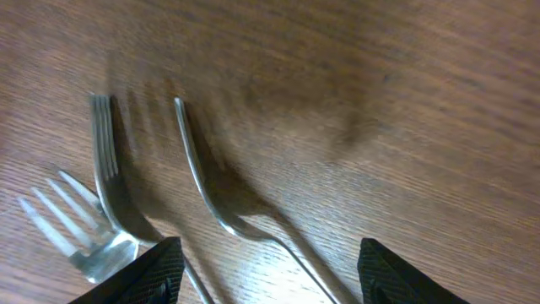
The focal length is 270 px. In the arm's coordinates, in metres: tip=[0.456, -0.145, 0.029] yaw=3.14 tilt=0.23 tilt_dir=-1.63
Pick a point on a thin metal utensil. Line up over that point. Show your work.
Thin metal utensil: pixel (231, 223)
Going straight down, the gripper lands at: (266, 210)
Gap right in the image ≈ -0.017 m
Gap up in the image ≈ -0.007 m
Image right, in the arm's axes = (cos(yaw), sin(yaw)) = (cos(3.14), sin(3.14)) = (-1.000, 0.002)
Image up, in the arm's axes = (-sin(yaw), cos(yaw)) = (-0.002, -1.000)
Move = gap right × image right + gap up × image up = -0.017 × (-1.000, 0.002) + (-0.007) × (-0.002, -1.000) = (0.017, 0.007) m
Goal = tip + move = (0.456, -0.145) + (0.017, 0.007) = (0.473, -0.138) m
Length of the move = √(0.017² + 0.007²) = 0.018 m
Lined up to begin with (within 0.02 m)? 0.018 < 0.02, so yes
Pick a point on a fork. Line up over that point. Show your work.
Fork: pixel (116, 205)
Going straight down, the gripper lands at: (266, 210)
Gap right in the image ≈ -0.071 m
Gap up in the image ≈ 0.002 m
Image right, in the arm's axes = (cos(yaw), sin(yaw)) = (cos(3.14), sin(3.14)) = (-1.000, 0.002)
Image up, in the arm's axes = (-sin(yaw), cos(yaw)) = (-0.002, -1.000)
Move = gap right × image right + gap up × image up = -0.071 × (-1.000, 0.002) + 0.002 × (-0.002, -1.000) = (0.071, -0.002) m
Goal = tip + move = (0.456, -0.145) + (0.071, -0.002) = (0.527, -0.147) m
Length of the move = √(0.071² + (-0.002)²) = 0.071 m
Lined up to begin with (within 0.02 m)? 0.071 ≥ 0.02, so no
